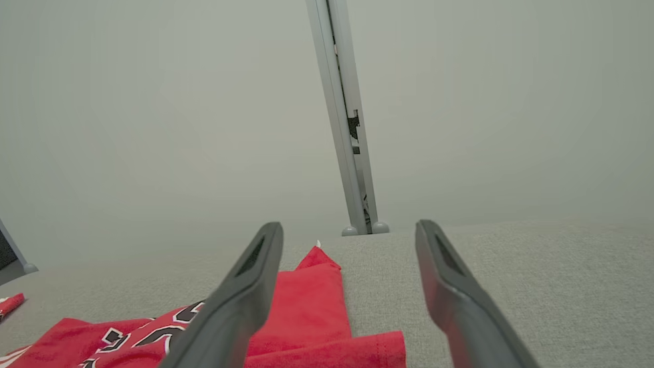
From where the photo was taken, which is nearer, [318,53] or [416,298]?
[416,298]

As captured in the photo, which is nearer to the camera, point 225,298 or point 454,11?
point 225,298

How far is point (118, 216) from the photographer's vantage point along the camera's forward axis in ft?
2.844

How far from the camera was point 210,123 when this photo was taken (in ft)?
2.413

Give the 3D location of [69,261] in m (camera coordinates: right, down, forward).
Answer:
(-0.723, 0.219, 0.952)

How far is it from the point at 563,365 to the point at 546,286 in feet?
0.306

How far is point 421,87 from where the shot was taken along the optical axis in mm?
645

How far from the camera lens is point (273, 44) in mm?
654

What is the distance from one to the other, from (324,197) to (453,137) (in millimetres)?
307

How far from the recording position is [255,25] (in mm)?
645

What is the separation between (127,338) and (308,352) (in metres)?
0.166

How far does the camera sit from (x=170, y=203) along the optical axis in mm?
827

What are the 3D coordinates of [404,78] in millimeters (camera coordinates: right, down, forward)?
(154, -208, 644)

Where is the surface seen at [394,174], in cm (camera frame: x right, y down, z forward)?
(14.8, -2.1, 72.4)

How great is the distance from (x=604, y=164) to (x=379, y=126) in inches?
18.16

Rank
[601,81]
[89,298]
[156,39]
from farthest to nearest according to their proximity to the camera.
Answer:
[156,39] → [601,81] → [89,298]

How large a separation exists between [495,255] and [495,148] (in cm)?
36.5

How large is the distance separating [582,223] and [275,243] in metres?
0.465

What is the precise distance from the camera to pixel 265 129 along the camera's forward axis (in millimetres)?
721

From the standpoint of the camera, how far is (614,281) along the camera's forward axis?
29.0 centimetres

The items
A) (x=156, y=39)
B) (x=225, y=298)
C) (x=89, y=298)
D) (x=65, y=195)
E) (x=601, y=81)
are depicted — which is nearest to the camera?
(x=225, y=298)

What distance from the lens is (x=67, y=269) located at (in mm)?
575

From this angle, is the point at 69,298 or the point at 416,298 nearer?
the point at 416,298
